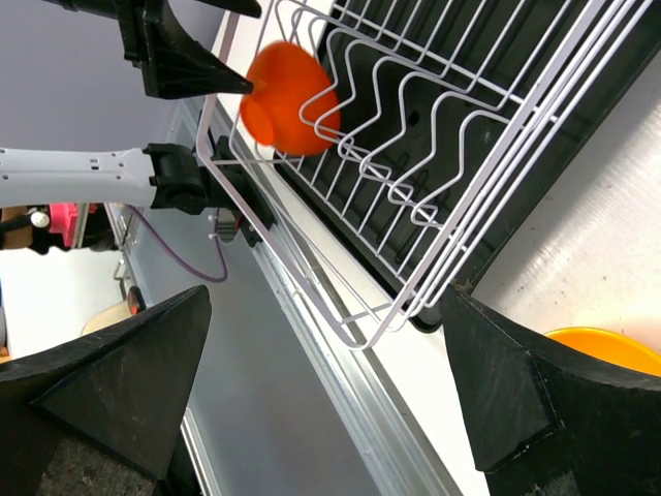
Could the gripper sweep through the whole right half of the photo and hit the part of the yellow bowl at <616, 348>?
yes

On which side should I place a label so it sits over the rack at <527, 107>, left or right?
right

